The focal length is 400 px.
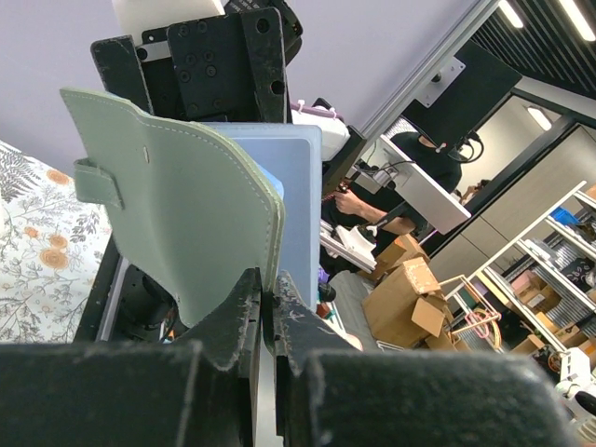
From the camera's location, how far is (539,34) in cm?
413.0

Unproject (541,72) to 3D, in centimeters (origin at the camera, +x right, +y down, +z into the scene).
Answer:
(274.0, -171.0, 469.7)

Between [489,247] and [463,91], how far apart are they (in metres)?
3.988

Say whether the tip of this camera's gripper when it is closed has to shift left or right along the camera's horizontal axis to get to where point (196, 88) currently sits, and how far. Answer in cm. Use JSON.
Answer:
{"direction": "left", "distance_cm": 4.3}

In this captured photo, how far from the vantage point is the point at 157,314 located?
1.819ft

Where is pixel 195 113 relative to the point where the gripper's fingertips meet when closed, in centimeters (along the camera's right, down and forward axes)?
(-4.4, -8.1, 6.7)

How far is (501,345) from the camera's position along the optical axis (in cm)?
381.1

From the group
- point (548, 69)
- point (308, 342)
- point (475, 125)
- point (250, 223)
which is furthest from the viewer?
point (548, 69)

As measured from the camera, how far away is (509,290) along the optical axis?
401.5 cm

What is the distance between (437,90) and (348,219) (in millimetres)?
764

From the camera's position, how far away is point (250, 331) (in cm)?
8.8

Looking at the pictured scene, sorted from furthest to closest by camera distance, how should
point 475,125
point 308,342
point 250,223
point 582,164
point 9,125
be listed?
point 582,164 → point 475,125 → point 9,125 → point 250,223 → point 308,342

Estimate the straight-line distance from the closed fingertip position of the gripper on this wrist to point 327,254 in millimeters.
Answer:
1360

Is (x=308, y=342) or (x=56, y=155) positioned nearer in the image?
(x=308, y=342)

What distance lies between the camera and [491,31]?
4.682 meters

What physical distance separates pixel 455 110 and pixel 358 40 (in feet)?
1.016

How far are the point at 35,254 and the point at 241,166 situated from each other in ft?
1.797

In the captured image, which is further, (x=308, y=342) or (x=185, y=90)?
(x=185, y=90)

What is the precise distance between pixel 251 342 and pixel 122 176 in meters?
0.128

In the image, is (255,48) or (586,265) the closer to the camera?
(255,48)

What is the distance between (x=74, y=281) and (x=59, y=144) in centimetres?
31.4

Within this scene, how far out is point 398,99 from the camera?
2.640ft

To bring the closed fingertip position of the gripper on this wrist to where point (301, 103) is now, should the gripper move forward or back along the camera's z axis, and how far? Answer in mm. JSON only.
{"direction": "forward", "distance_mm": 339}

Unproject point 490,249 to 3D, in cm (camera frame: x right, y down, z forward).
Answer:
(206.7, 27.8, 445.5)

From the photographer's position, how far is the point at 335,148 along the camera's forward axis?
0.541 m

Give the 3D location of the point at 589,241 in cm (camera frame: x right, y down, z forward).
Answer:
(259.2, 16.3, 371.8)

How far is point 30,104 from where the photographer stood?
67.9cm
